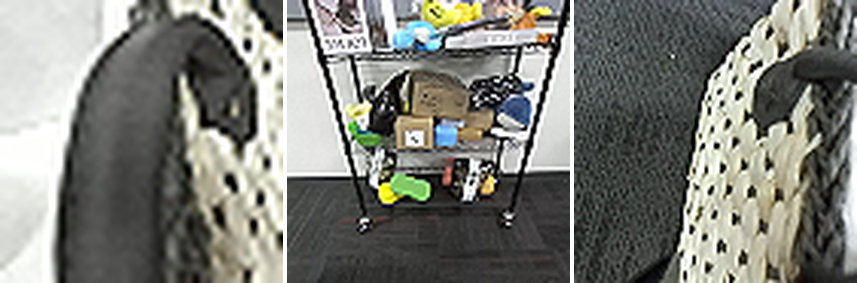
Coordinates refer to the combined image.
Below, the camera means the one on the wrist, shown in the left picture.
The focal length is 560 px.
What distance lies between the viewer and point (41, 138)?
33.6 cm

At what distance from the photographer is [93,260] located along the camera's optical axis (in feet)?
0.280

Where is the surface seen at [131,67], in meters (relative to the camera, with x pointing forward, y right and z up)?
(0.091, -0.002, 0.012)

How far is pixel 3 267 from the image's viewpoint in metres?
0.326

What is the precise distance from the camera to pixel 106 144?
86 millimetres

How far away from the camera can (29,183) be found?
334 millimetres

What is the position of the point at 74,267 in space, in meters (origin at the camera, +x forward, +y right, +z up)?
(0.086, -0.010, -0.019)

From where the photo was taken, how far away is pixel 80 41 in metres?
0.241

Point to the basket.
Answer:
[267, 202]

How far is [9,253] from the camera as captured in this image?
1.069 ft

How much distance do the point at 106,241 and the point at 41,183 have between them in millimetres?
249

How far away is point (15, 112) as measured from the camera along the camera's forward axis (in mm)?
313
